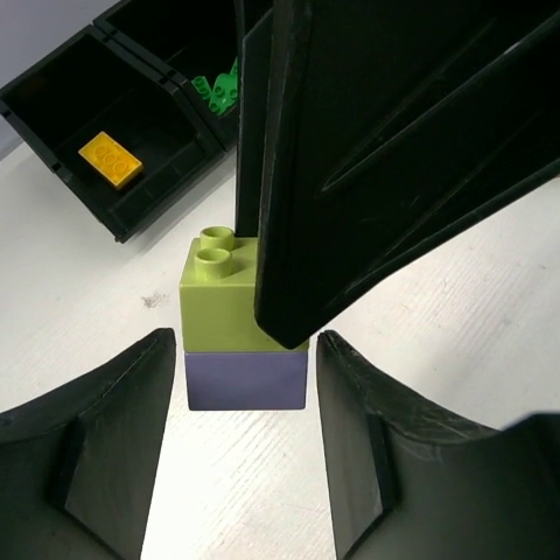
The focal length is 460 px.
How long is the purple brick at (231, 379) physically?
(A) 0.5 cm (B) 3.2 cm (C) 1.7 cm (D) 0.9 cm
Answer: B
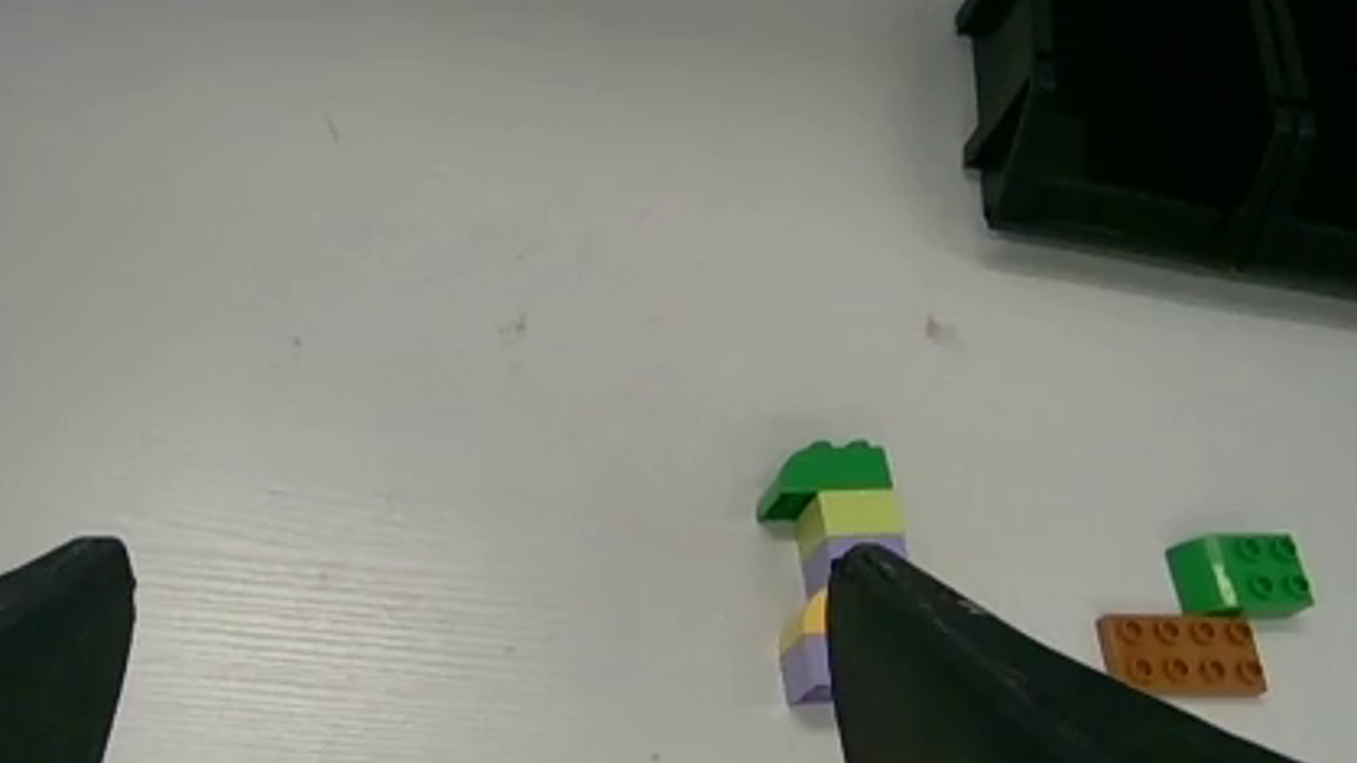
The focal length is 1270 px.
How long is the green brick at (1225, 573) physically?
(A) 11.2 cm (B) 5.2 cm (C) 7.6 cm
Answer: B
